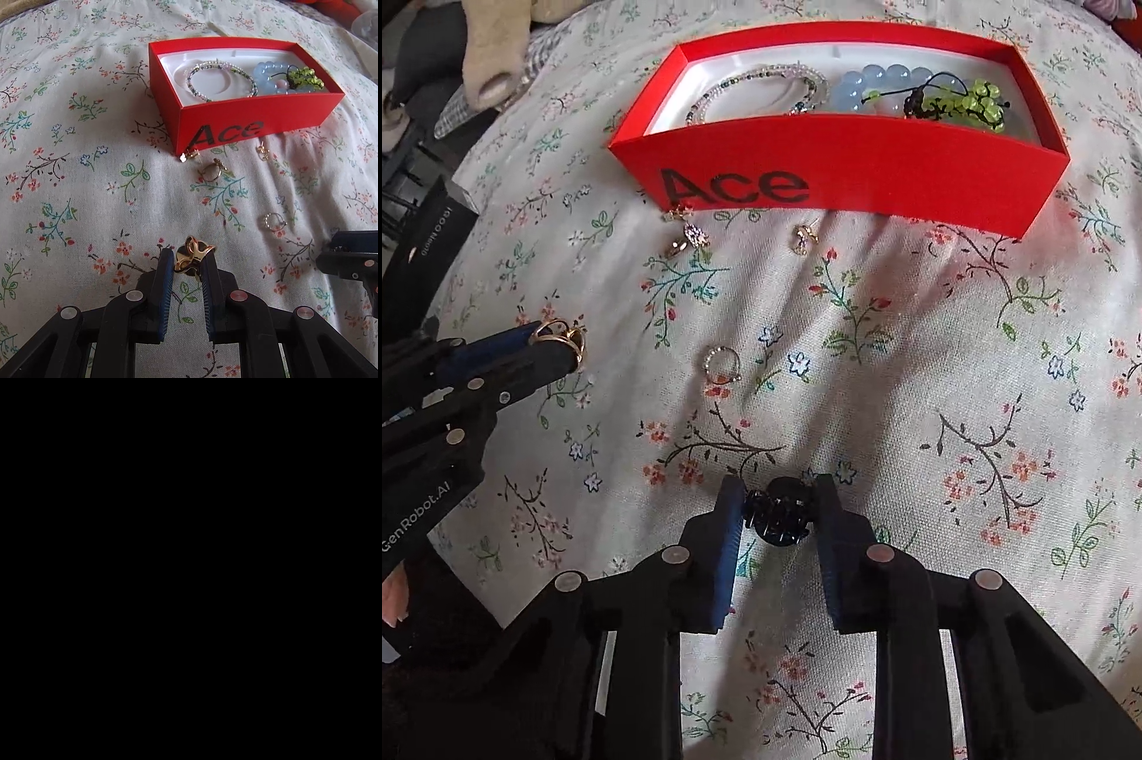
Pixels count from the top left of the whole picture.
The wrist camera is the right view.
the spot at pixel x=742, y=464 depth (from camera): 13.4cm
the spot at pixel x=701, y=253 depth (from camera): 16.0cm
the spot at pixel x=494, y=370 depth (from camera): 10.8cm
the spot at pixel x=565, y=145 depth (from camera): 20.9cm
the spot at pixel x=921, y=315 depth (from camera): 12.6cm
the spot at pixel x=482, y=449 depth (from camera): 9.6cm
